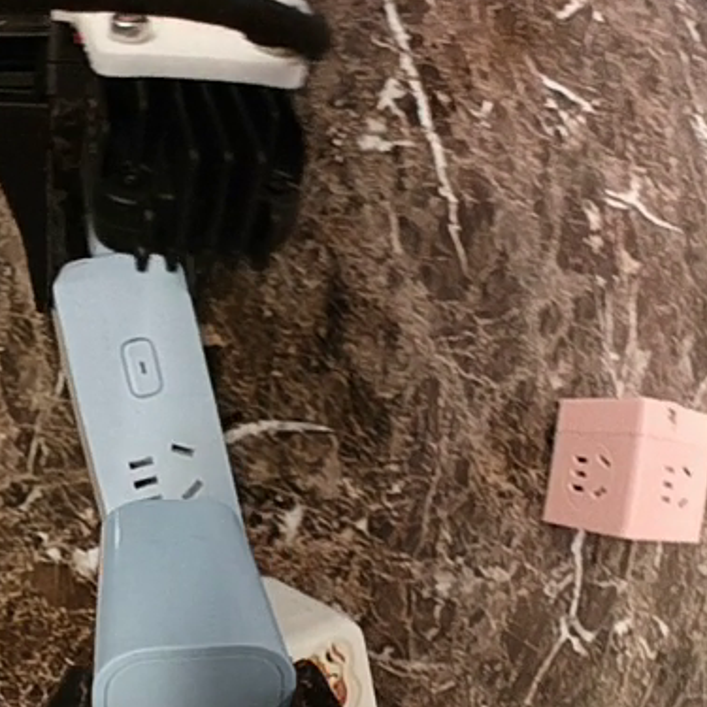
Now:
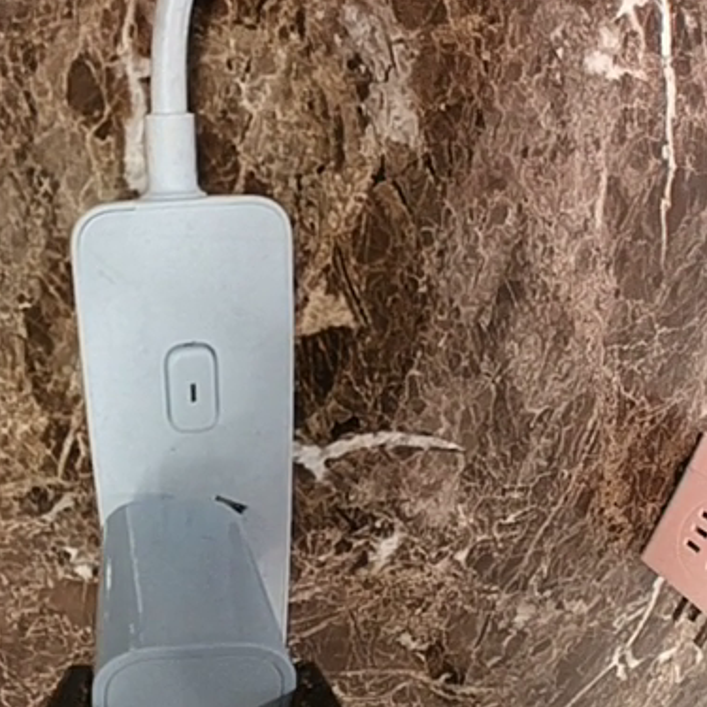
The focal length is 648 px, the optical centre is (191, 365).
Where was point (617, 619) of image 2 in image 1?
[547, 586]
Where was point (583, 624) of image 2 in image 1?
[512, 593]
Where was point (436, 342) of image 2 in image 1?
[287, 349]
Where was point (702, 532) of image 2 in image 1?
[581, 473]
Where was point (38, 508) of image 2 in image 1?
[16, 500]
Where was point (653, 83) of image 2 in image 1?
[420, 147]
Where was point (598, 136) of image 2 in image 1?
[381, 191]
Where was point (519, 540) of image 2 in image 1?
[411, 508]
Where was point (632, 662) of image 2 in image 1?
[586, 635]
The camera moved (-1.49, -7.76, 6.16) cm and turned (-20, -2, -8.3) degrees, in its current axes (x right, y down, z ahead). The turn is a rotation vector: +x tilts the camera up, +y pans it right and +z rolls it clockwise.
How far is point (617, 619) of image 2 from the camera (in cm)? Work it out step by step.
Same point in image 1: (547, 586)
Lens distortion: too large to triangulate
Depth ≈ 22.8 cm
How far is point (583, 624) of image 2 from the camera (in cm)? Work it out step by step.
Same point in image 1: (512, 593)
Lens distortion: too large to triangulate
Depth ≈ 22.3 cm
